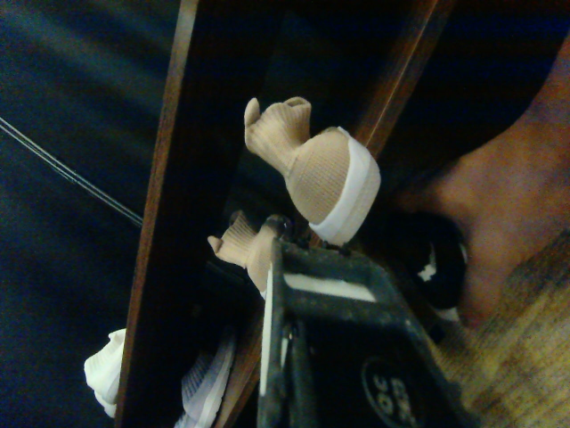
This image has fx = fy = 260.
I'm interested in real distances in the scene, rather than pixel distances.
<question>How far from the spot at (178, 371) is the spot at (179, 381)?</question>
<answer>0.5 in</answer>
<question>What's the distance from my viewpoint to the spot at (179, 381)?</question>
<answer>13.3 in</answer>
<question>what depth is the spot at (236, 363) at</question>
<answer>12.9 in</answer>
